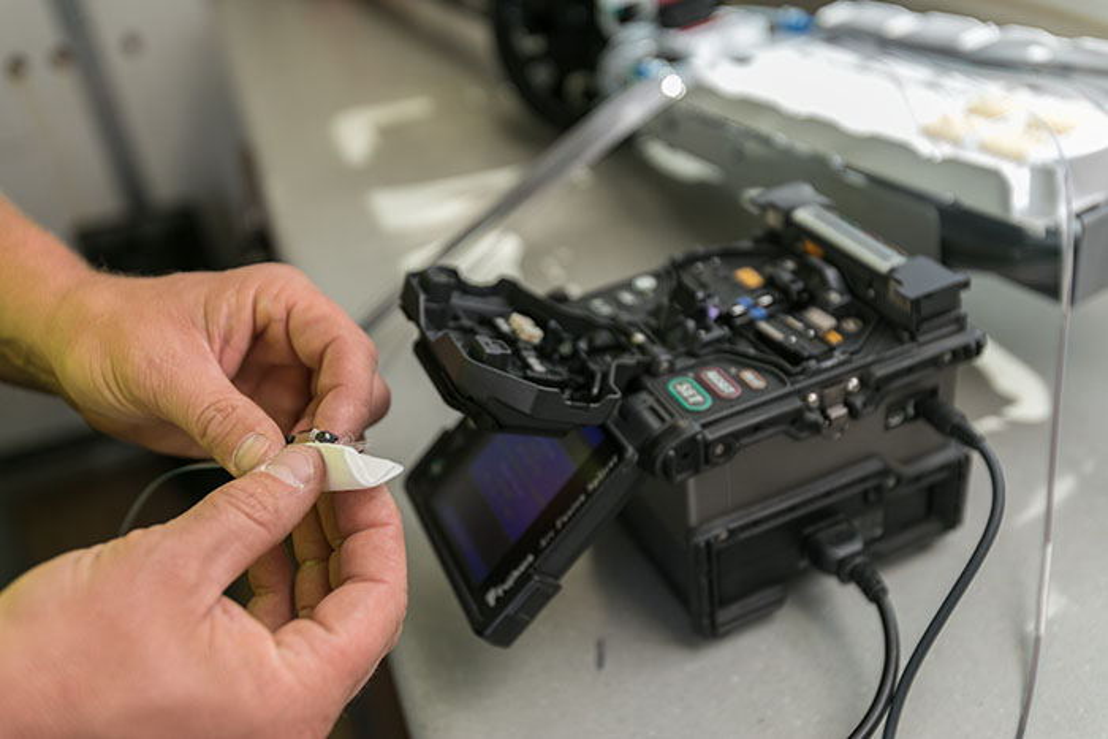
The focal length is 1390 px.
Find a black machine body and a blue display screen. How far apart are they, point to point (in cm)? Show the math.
Black machine body: pixel (692, 413), depth ≈ 42.4 cm
Blue display screen: pixel (512, 489), depth ≈ 46.0 cm
Gap in the image plane ≈ 6.2 cm
Depth gap = 46.0 − 42.4 = 3.6 cm
Total distance = √(gap in the image plane² + depth gap²) = √(6.2² + 3.6²) = 7.2 cm
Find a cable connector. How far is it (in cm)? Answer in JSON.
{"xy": [846, 557], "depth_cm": 45.6}
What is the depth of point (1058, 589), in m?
0.467
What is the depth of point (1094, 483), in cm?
51.0
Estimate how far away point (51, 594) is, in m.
0.359
